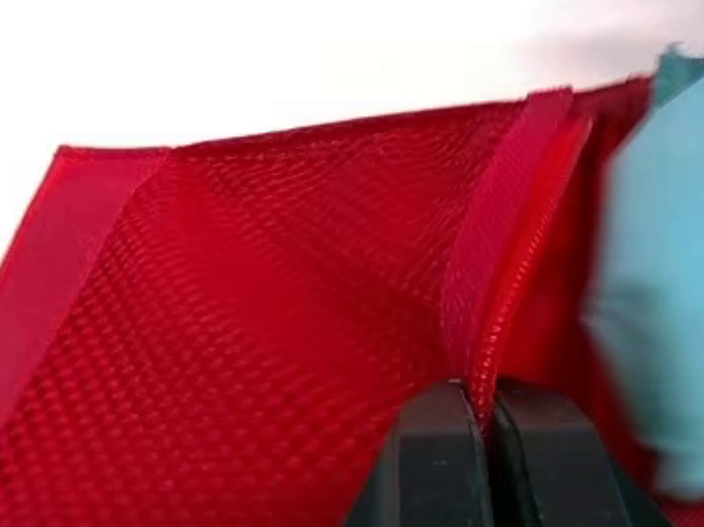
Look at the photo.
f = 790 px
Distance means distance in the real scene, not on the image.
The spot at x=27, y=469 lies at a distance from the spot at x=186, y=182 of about 76mm.
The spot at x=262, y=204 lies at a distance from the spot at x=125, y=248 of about 33mm.
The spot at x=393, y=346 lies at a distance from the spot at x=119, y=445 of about 51mm.
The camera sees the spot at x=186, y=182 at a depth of 188mm.
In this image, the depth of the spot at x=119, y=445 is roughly 136mm.
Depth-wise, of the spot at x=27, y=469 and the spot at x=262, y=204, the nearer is the spot at x=27, y=469.
